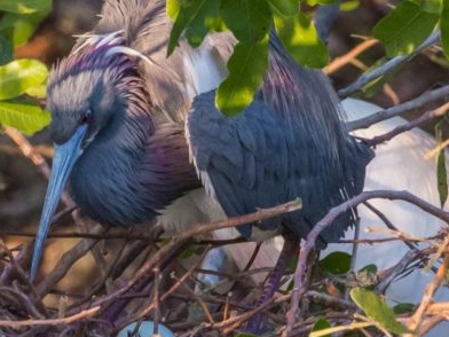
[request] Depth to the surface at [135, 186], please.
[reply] About 1.98m
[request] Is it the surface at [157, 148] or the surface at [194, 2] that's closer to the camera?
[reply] The surface at [194, 2]
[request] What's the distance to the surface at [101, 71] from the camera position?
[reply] About 1.97m
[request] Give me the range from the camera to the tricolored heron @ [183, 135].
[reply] About 2.00m
